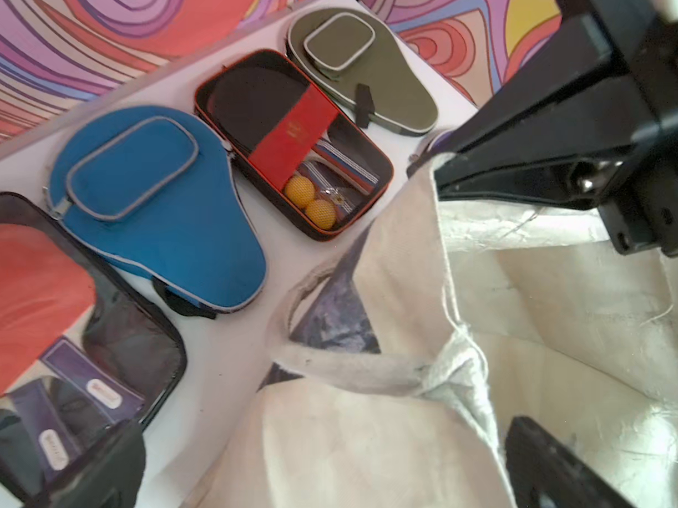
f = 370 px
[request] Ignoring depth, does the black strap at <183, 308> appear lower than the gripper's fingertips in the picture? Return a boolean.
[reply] False.
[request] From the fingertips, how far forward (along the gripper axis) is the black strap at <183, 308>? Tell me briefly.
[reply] 27.3 cm ahead.
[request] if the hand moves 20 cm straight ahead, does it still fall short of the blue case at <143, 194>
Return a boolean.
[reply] True
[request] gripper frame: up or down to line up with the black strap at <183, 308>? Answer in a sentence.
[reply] For pointing at the black strap at <183, 308>, the required vertical shift in the end effector's frame is down.
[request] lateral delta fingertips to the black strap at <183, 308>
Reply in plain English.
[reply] 15.3 cm left to line up with the black strap at <183, 308>.
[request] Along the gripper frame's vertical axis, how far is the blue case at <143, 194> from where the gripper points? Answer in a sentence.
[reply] The gripper's vertical error to the blue case at <143, 194>, expressed in its own frame, is 7.0 cm down.
